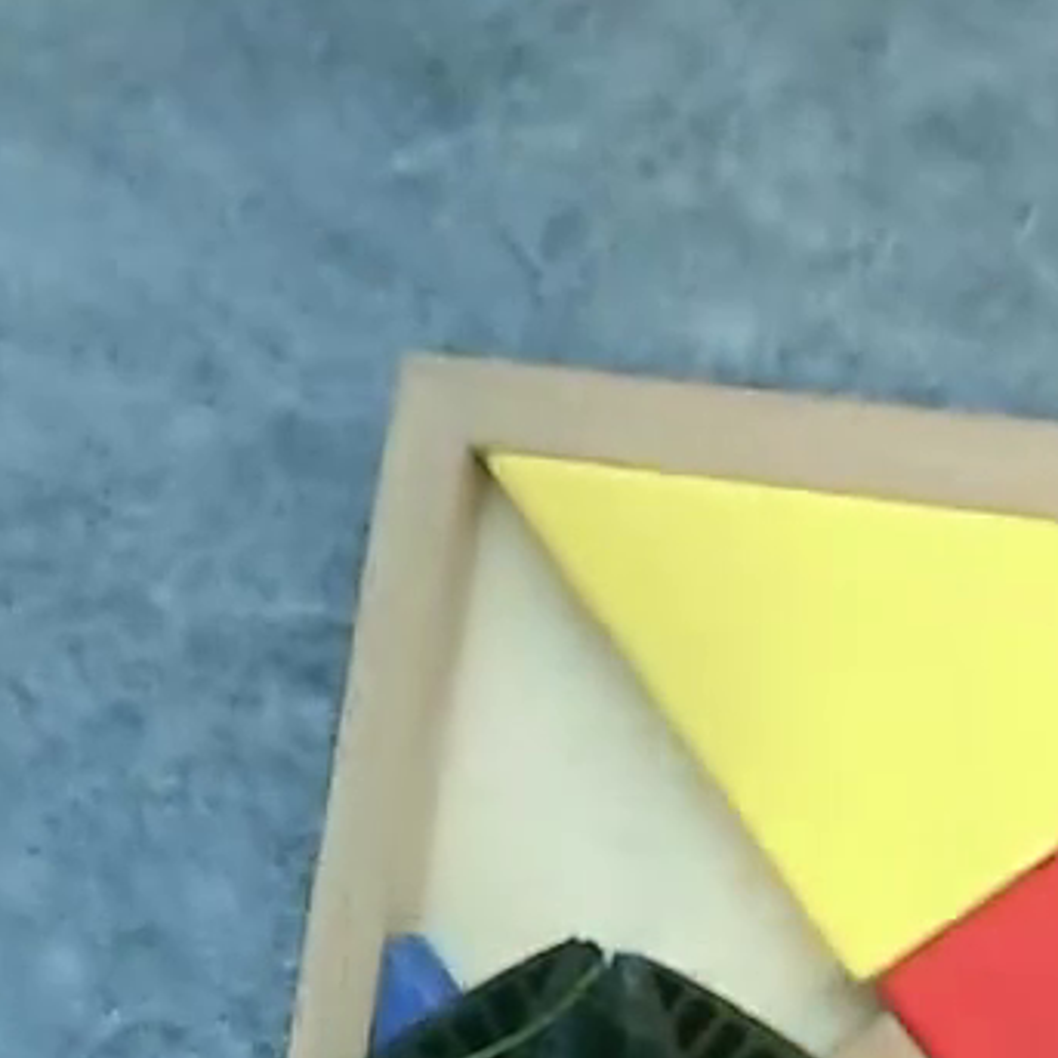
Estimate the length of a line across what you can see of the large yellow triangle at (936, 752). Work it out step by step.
Real size: about 4.5 cm
Endpoints: (912, 952), (966, 511)
Size in the image = sqrt((966 - 912)^2 + (952 - 511)^2) = 444 px
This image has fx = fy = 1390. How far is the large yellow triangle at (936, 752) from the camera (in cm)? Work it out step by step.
Depth = focal length * real size / size in the image = 1390 * 4.5 / 444 = 14.1 cm
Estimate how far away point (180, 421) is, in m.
0.17
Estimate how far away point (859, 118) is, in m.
0.15
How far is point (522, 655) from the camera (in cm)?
15.5
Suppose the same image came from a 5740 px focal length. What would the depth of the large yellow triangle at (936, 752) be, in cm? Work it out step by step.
Depth = focal length * real size / size in the image = 5740 * 4.5 / 444 = 58.2 cm
